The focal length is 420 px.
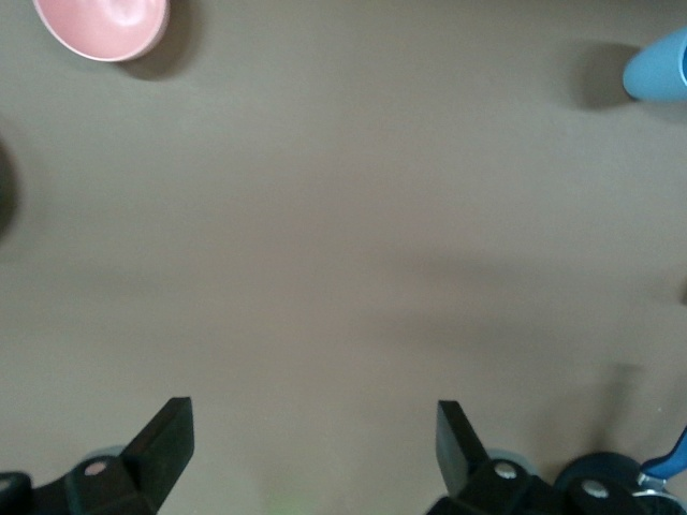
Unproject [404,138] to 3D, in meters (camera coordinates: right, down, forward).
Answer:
(0.073, -0.151, 0.522)

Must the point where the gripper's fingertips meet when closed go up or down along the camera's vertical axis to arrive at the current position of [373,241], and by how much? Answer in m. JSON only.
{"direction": "up", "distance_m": 0.083}

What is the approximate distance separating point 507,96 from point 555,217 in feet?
0.56

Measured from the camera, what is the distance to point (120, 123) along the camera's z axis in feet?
1.68

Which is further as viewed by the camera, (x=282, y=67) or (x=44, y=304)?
(x=44, y=304)

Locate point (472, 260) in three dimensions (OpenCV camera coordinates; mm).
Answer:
(171, 1, 560)

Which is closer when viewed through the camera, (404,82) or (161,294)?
(404,82)

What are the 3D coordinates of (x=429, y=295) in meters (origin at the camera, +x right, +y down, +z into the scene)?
(0.115, 0.050, 0.570)

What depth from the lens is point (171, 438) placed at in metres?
0.13

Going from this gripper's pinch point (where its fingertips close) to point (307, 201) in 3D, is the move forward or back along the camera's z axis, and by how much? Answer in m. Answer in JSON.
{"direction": "forward", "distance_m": 0.374}

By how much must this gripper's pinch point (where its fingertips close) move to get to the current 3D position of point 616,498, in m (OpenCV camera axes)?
(0.071, -0.006, -0.072)

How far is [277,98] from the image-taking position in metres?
0.51

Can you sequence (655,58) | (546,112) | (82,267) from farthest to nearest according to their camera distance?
(82,267), (546,112), (655,58)

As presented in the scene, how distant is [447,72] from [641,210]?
32.0cm

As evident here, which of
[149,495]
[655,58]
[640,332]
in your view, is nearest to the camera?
[149,495]

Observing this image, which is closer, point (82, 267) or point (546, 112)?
point (546, 112)

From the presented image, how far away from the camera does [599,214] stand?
55.0 cm

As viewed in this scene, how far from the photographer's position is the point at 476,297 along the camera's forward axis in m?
0.57

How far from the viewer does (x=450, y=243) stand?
1.817 ft

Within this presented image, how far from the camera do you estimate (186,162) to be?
0.53 meters

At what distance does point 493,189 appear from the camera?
53.9cm

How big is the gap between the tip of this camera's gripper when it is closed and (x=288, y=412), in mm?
485

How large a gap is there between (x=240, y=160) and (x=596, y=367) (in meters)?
0.58

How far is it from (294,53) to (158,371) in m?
0.47

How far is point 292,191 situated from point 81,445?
1.655 feet

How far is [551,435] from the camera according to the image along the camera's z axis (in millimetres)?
632

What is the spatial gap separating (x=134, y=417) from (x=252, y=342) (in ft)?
0.72
